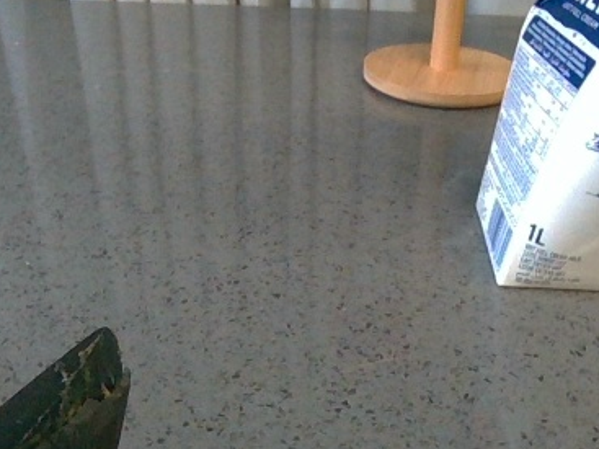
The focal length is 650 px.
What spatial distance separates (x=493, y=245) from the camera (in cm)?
30.8

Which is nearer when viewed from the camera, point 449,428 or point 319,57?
point 449,428

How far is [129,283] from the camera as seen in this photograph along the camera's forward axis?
29.0cm

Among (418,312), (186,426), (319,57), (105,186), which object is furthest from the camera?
(319,57)

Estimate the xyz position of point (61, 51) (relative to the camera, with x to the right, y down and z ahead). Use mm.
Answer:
(-210, -153, 575)

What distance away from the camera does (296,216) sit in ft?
1.120

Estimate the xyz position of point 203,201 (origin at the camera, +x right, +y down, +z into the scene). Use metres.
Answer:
(-0.051, -0.012, 0.353)

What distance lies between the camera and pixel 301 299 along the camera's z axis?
11.09 inches

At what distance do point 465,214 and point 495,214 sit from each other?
36mm

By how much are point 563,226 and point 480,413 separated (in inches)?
3.34

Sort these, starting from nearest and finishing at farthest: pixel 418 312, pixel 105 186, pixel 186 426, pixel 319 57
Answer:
pixel 186 426
pixel 418 312
pixel 105 186
pixel 319 57

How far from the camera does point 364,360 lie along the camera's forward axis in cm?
25.1

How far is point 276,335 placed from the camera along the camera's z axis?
0.859 ft

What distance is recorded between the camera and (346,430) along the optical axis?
0.728ft

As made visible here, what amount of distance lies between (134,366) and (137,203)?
124 mm

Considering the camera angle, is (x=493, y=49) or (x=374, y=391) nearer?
(x=374, y=391)

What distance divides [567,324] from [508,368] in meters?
0.042

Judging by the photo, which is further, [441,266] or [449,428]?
[441,266]

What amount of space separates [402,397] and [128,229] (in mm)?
164

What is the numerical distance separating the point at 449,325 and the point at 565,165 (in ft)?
0.260

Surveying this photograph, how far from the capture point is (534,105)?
0.273m

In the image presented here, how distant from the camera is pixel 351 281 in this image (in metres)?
0.294

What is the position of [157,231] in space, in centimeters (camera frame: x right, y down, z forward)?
(-7.0, 0.3, 32.8)
